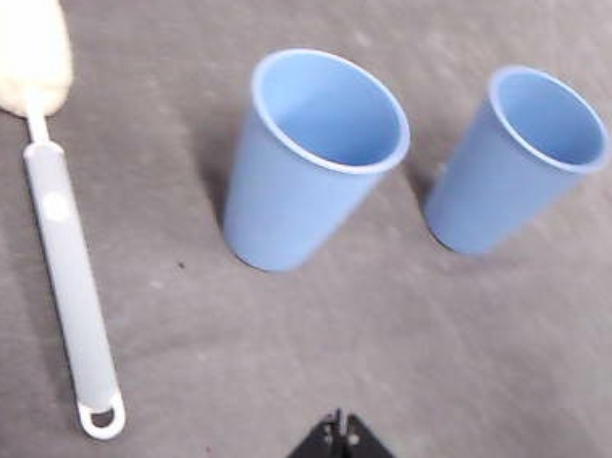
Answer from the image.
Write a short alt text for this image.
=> Two blue cups and a long-handled tool on a grey surface.
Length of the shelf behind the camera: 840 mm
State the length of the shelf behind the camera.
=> 840 mm
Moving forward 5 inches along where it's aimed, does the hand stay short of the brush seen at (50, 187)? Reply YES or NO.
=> YES
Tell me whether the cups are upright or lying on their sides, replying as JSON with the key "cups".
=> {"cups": "upright"}
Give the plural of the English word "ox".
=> Oxen
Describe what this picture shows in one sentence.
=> Two blue cups stand on a grey surface beside a grey-handled tool with a fluffy, cream-coloured head, with the tip of a dark gripper at the bottom edge.
